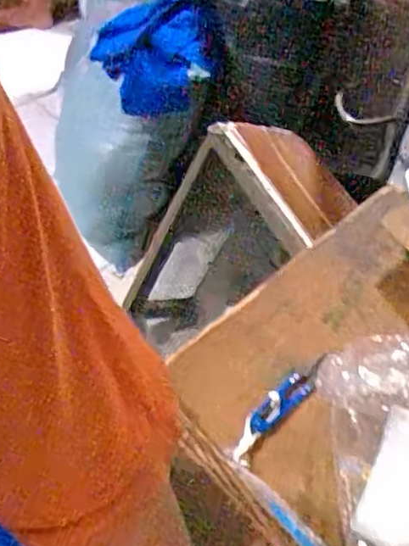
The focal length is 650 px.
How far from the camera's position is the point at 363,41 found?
1558 mm

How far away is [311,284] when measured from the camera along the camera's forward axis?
807 millimetres

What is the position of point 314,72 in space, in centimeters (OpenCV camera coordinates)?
(29.6, -53.9, 170.7)

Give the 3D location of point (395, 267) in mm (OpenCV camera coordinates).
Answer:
(229, -7, 775)

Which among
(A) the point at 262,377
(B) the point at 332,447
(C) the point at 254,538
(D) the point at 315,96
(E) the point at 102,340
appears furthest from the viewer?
(D) the point at 315,96

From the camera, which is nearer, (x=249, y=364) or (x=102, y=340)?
(x=102, y=340)

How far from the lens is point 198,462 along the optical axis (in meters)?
0.621

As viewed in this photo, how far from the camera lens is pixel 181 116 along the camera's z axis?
1.567m

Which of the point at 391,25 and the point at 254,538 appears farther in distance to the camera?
the point at 391,25

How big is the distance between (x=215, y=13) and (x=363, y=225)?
1.074 m

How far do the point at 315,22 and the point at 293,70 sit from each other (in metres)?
0.182

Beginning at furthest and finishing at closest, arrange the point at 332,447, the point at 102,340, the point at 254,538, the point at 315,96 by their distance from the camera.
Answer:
the point at 315,96, the point at 332,447, the point at 254,538, the point at 102,340

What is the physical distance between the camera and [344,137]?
180.4cm

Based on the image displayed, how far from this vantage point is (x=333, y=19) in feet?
5.078

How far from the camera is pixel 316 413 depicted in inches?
26.42

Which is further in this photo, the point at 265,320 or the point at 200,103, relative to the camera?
the point at 200,103

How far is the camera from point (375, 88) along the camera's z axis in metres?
1.660

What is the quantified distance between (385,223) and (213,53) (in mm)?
873

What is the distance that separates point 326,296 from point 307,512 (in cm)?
26.3

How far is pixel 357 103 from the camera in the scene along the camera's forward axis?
5.630 ft

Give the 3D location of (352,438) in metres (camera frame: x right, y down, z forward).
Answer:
(0.147, 0.164, 0.656)

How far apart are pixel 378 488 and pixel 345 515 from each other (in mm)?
41

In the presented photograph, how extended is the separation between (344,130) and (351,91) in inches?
4.91
